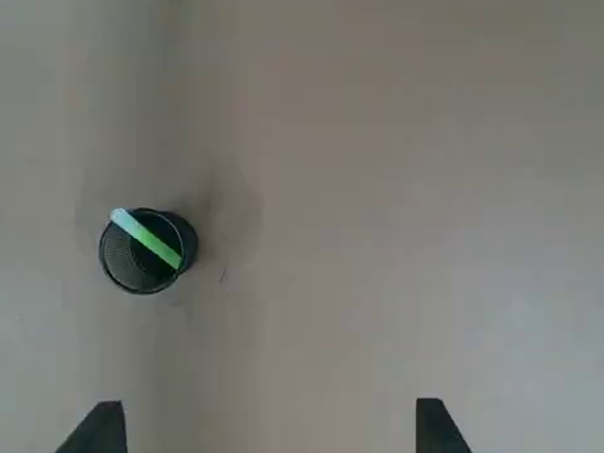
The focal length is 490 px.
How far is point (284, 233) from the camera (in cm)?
60.8
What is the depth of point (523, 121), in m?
0.604
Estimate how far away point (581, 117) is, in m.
0.604
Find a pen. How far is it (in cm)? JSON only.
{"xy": [148, 239], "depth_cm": 52.7}
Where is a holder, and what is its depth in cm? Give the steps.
Pixel: (134, 269)
Endpoints: (99, 251), (196, 251)
Span in the image = 196 - 99 = 97 px
Actual span ≈ 10.6 cm
Depth = focal length · actual span / span in the image = 490 · 10.6 / 97 = 53.5 cm
